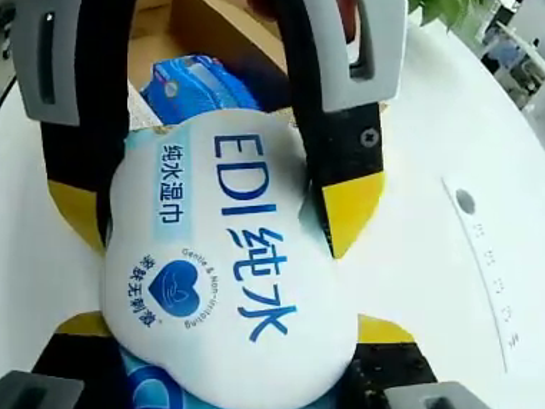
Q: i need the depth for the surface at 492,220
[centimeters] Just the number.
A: 37.1
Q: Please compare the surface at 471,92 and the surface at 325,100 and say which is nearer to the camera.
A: surface at 325,100
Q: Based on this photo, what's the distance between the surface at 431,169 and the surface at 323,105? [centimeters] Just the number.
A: 37.2
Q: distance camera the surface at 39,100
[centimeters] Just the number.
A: 6.3
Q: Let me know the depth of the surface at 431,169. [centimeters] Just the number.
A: 37.8
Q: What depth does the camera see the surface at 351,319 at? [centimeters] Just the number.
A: 8.3
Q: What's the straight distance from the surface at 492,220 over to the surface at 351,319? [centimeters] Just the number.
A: 42.5
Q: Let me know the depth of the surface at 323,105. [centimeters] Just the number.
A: 7.0
